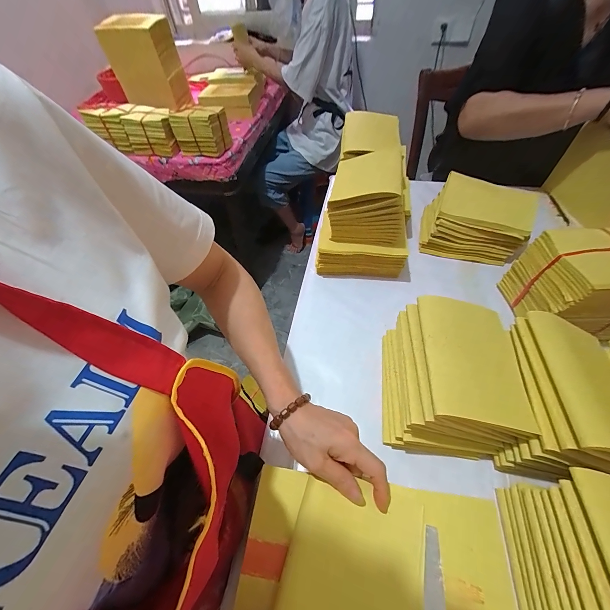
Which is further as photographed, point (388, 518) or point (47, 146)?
point (388, 518)

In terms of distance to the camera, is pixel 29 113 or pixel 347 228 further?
pixel 347 228

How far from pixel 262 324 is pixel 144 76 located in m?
1.450

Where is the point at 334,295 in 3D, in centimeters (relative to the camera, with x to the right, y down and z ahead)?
(5.5, -1.9, 52.8)

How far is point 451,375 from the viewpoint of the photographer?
311mm

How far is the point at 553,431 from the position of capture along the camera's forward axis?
0.917 ft

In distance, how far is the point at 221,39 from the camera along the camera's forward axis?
5.218 feet

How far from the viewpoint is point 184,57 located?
5.380 ft

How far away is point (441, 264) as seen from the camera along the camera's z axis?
56.9 centimetres

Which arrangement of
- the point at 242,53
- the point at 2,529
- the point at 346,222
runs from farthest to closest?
the point at 242,53 > the point at 346,222 > the point at 2,529

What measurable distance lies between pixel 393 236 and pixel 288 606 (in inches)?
18.77

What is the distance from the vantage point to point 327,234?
0.509 m

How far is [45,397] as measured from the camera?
131 millimetres

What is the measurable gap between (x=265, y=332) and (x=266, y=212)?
1379 mm

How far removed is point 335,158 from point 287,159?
0.836ft

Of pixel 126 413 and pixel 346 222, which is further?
pixel 346 222

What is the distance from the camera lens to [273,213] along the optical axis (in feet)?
5.227

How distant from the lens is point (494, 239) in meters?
0.526

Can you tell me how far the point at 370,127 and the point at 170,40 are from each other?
1.099 metres

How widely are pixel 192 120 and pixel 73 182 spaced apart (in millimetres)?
1001

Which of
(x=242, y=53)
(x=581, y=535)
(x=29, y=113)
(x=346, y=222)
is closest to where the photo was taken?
(x=29, y=113)

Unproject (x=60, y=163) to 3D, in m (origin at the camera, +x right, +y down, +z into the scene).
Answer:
(-0.145, -0.084, 0.164)

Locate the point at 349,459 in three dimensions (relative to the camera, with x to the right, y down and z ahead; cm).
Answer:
(4.1, 14.3, 25.7)
